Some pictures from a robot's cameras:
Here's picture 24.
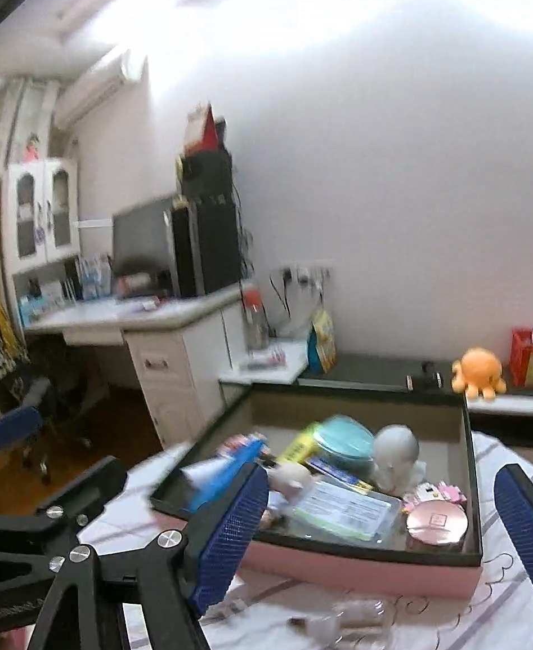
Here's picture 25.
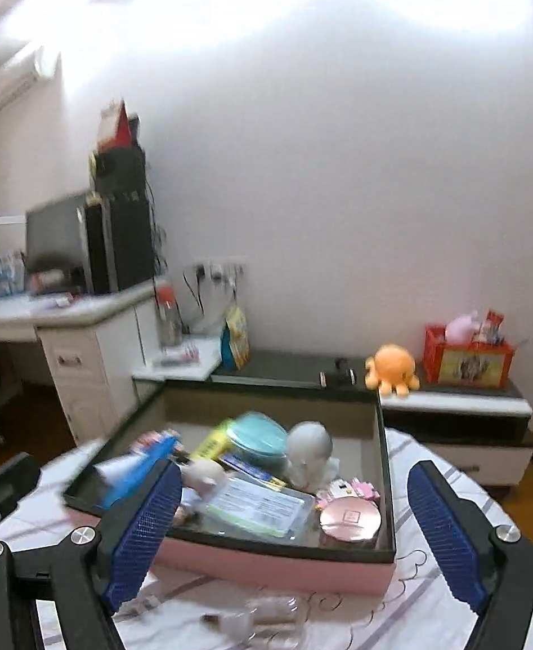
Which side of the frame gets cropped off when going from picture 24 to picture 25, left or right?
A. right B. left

B

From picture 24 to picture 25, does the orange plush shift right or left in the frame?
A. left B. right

A

